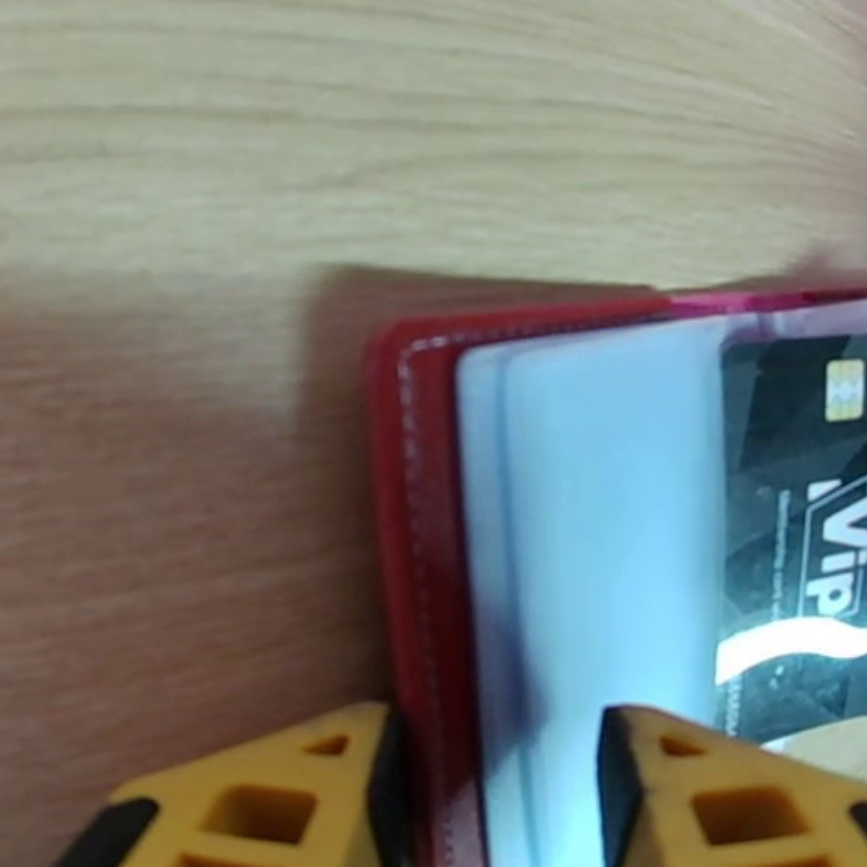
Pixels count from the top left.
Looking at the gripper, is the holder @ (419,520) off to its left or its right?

left

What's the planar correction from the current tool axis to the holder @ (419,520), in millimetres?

left: 10 millimetres / up: 28 millimetres

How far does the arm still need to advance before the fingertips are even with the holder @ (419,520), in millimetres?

10 millimetres

